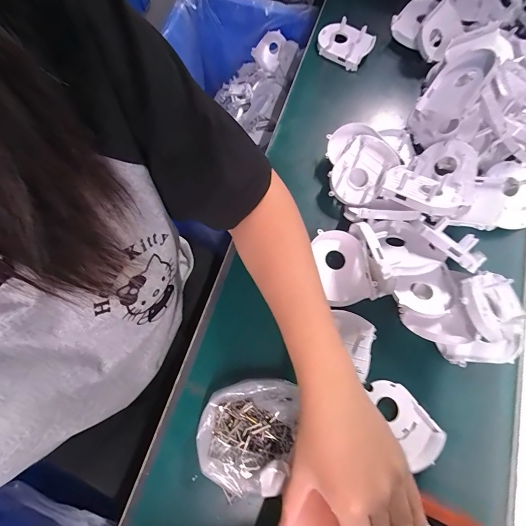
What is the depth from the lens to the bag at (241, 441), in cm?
30.2
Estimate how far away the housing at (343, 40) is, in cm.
46.9
